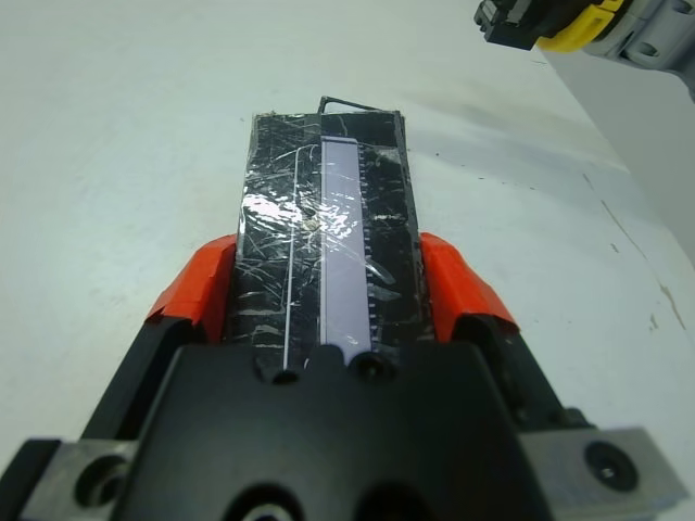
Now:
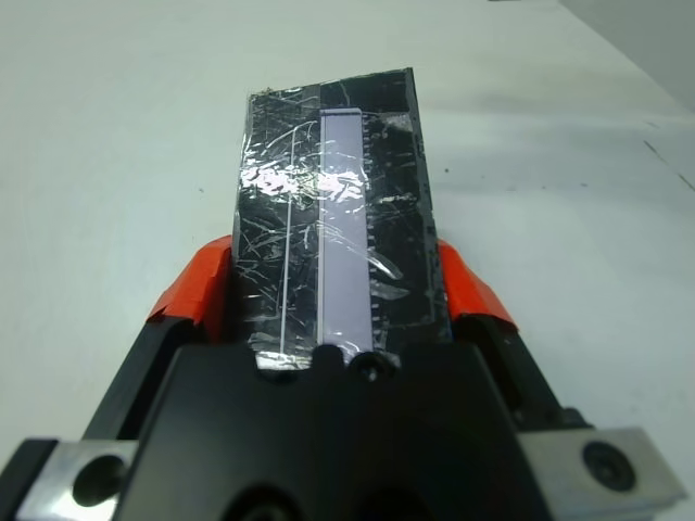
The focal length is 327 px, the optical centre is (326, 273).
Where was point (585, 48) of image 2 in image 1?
[558, 97]
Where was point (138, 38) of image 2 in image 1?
out of view
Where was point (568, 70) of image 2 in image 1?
[540, 110]
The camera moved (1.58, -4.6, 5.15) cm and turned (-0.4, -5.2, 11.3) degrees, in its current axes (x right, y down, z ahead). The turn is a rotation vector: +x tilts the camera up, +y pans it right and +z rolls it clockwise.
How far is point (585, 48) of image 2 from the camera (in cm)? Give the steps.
Same point in image 1: (558, 97)
Lens distortion: too large to triangulate
Depth ≈ 26.3 cm
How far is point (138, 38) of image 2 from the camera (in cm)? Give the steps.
Same point in image 1: out of view, so can't triangulate
Depth ≈ 28.3 cm
